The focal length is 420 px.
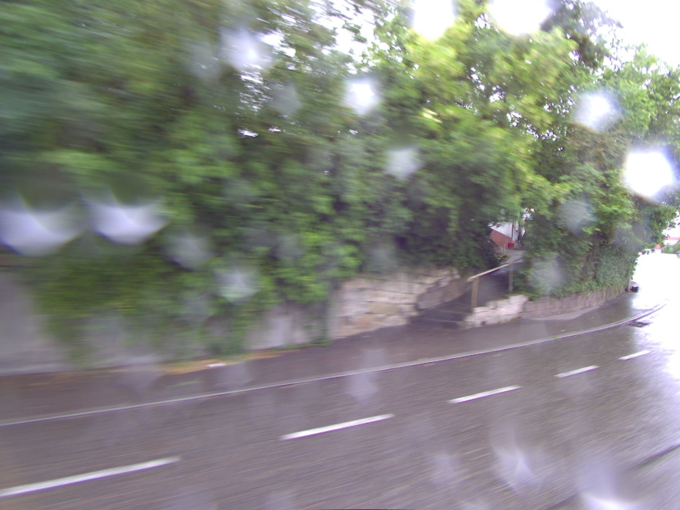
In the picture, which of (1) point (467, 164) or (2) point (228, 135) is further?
(1) point (467, 164)

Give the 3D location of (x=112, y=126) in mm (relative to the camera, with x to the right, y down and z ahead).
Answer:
(-2760, -1504, 5325)

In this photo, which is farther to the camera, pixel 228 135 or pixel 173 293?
pixel 173 293

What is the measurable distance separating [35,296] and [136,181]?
79.6 inches

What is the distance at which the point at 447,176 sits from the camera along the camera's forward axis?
7.99m

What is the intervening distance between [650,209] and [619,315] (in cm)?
460

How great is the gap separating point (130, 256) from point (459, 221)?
841 centimetres

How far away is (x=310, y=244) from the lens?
707 centimetres

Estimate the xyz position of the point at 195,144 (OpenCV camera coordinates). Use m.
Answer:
(-1.75, -1.30, 5.26)

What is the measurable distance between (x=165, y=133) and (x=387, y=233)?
4300mm

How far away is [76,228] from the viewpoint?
19.5ft

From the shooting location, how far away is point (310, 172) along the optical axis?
6820mm

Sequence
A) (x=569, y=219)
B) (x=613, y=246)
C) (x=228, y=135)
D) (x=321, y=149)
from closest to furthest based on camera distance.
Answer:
1. (x=228, y=135)
2. (x=321, y=149)
3. (x=569, y=219)
4. (x=613, y=246)

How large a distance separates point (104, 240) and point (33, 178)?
997 millimetres

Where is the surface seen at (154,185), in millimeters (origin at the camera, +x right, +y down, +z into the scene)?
(-2148, -779, 5028)

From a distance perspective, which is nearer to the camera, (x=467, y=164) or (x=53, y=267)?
(x=53, y=267)

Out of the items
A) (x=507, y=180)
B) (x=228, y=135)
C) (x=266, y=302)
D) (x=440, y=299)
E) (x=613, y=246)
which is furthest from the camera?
(x=613, y=246)

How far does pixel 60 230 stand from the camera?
19.0 ft

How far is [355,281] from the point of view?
816cm

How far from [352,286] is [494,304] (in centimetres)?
407

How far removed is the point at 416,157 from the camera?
758cm

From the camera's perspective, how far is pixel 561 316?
1054 centimetres

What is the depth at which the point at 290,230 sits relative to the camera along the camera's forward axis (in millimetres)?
6869
